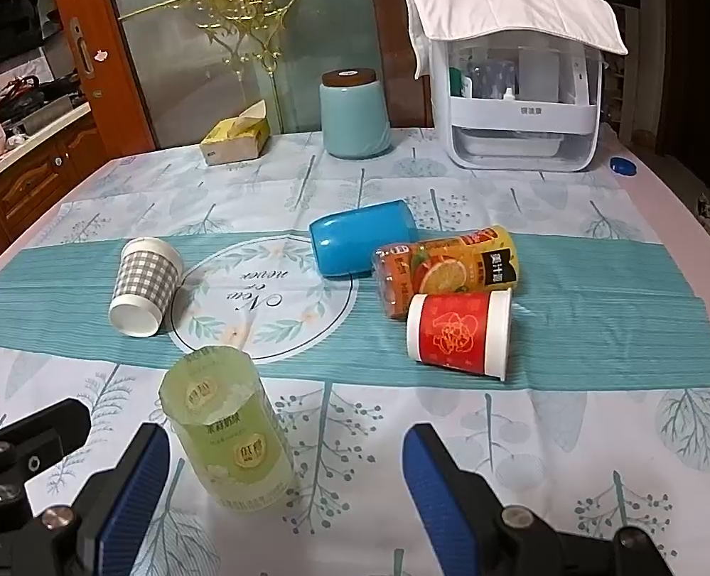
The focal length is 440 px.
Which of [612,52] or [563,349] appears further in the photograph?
[612,52]

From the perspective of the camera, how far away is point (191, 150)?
81.8cm

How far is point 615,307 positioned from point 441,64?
0.384 meters

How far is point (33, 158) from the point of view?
1312 millimetres

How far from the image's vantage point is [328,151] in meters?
0.705

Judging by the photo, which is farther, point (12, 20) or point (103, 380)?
point (12, 20)

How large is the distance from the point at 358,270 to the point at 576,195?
14.08 inches

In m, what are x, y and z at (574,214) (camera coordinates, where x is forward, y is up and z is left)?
(0.516, 0.098, -0.291)

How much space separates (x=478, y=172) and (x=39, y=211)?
5.212ft

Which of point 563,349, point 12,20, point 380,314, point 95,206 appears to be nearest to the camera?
point 563,349

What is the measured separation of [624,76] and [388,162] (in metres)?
2.153

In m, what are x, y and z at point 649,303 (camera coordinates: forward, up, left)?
(0.381, -0.010, -0.312)

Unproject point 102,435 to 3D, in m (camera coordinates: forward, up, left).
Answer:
(0.305, -0.124, 0.209)

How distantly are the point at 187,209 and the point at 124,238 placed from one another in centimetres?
10.5

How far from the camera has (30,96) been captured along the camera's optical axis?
1359mm

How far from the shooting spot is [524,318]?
0.381 meters

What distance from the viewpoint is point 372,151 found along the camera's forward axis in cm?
67.8

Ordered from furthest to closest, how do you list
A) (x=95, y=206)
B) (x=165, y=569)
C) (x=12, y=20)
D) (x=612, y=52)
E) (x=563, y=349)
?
(x=12, y=20), (x=95, y=206), (x=612, y=52), (x=563, y=349), (x=165, y=569)

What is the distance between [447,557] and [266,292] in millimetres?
375

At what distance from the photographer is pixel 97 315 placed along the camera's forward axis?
0.429m

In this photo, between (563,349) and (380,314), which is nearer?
(563,349)

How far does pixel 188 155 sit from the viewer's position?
31.36 inches

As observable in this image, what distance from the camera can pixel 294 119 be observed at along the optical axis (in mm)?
848
